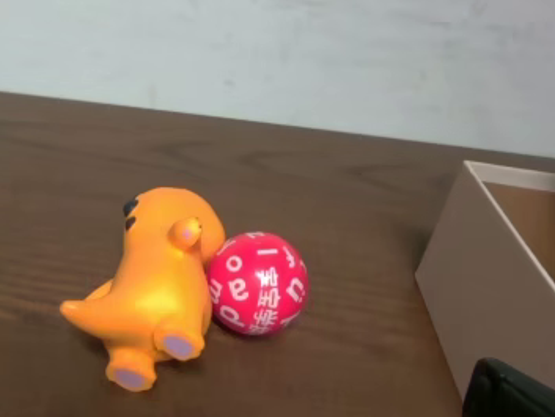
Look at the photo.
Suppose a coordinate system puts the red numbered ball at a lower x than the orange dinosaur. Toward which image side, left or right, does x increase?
Left.

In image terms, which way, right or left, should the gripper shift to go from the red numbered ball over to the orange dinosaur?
Left.

